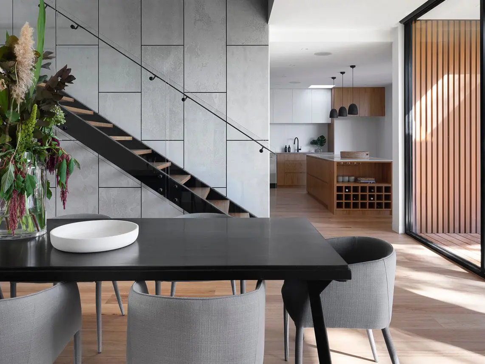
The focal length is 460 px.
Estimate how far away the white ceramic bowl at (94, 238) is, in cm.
192.1
